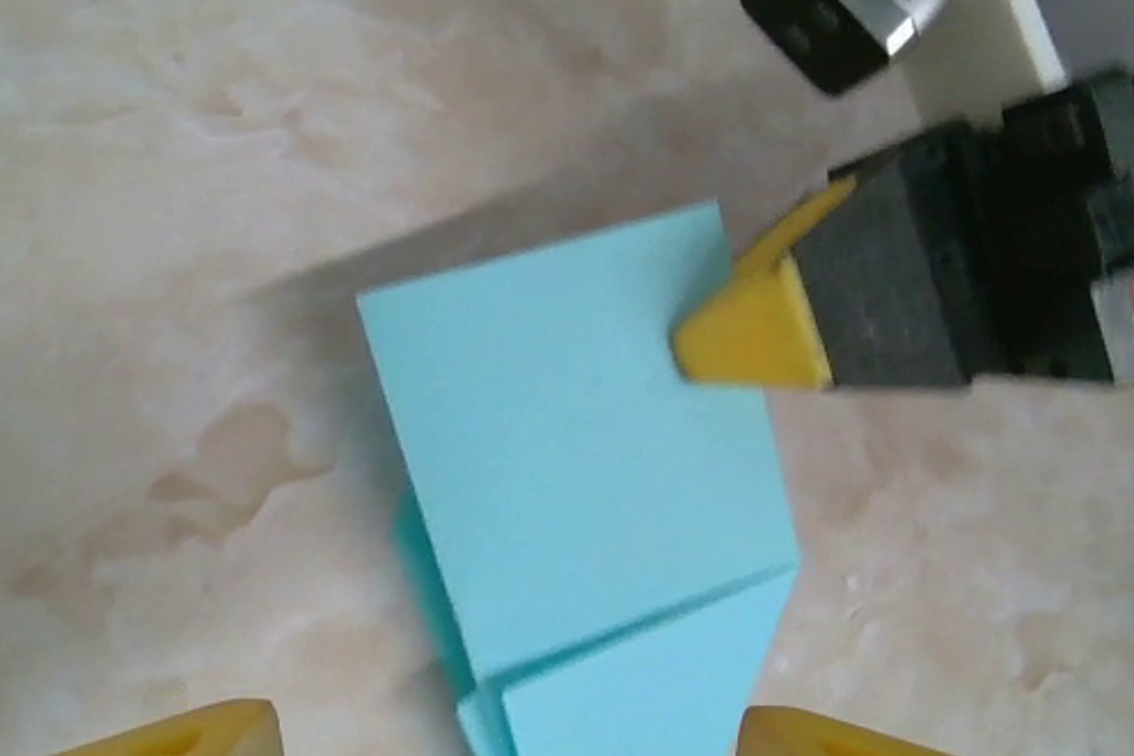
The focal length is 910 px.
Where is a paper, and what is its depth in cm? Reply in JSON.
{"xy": [596, 532], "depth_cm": 22.7}
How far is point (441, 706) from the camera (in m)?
0.228
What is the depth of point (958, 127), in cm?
21.5
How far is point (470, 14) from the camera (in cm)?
32.5
